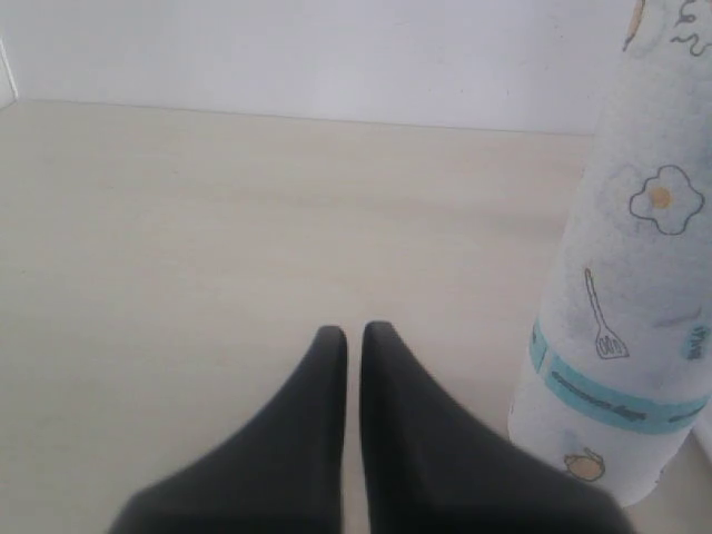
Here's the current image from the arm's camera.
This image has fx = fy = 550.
From this vantage point, how far off is point x=516, y=124? Tell me briefly.
It's 66.1 cm away.
From where this photo was taken, how far away is point x=229, y=475? Tell me briefly.
Around 6.1 cm.
which one is more distant point x=599, y=465 or point x=120, y=427
Tell me briefly.
Probably point x=120, y=427.
what is distance of point x=710, y=169 to the camera
Tell me briefly.
Its depth is about 18.0 cm.
Determine the distance from point x=599, y=465 to point x=120, y=427. Tell me briefly.
That's roughly 25.0 cm.
Of point x=461, y=507 and point x=698, y=161, which lies nearer to the camera? Tell me briefly.
It's point x=461, y=507.
